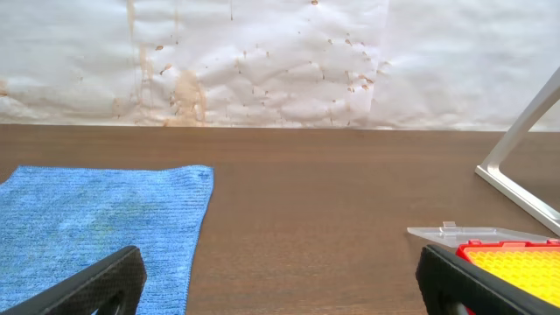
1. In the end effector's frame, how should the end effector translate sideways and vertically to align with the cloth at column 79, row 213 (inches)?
It's 10.1 in left and 5.7 in down.
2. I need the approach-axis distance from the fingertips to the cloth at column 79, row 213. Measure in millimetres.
Approx. 197 mm.
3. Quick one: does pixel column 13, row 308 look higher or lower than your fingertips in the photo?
In the photo, pixel column 13, row 308 appears lower than the fingertips.
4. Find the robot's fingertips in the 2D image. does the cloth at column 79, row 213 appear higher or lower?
The cloth at column 79, row 213 is higher in the 2D image.
